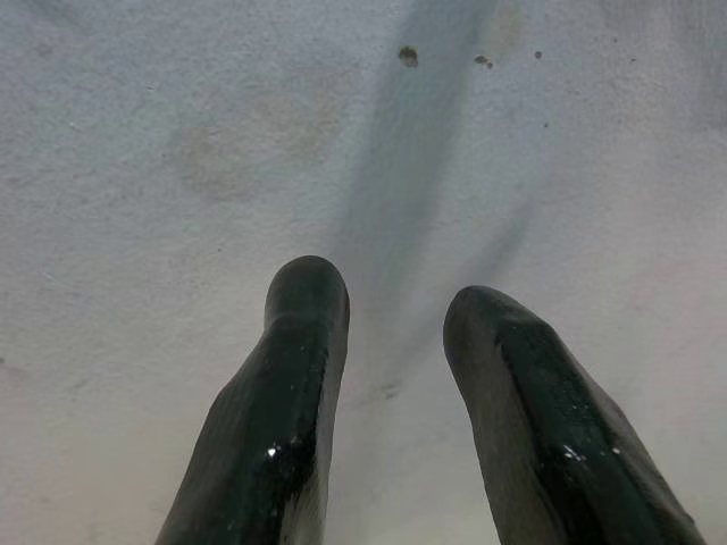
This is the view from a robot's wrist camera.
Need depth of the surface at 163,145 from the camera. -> Approx. 18.4 centimeters
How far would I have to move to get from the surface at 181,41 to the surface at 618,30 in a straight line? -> Approx. 19.6 centimeters
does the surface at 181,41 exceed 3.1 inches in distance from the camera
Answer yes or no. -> Yes
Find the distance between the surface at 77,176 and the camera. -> Approx. 18.0 centimeters
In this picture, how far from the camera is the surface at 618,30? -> Approx. 22.1 centimeters
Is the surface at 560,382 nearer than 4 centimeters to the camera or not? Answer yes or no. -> No
